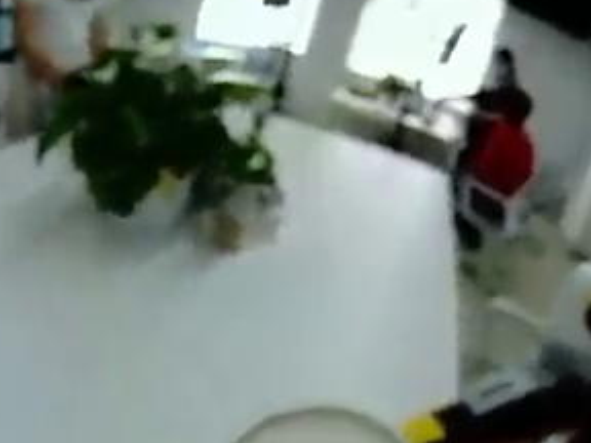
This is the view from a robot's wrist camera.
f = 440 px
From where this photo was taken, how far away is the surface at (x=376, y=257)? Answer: about 0.88 meters
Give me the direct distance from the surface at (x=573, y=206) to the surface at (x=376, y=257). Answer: about 4.71 meters
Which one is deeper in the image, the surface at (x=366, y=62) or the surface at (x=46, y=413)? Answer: the surface at (x=366, y=62)
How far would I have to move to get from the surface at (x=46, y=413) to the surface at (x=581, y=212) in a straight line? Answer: about 5.26 meters
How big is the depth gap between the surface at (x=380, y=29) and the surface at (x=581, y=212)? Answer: about 0.66 meters
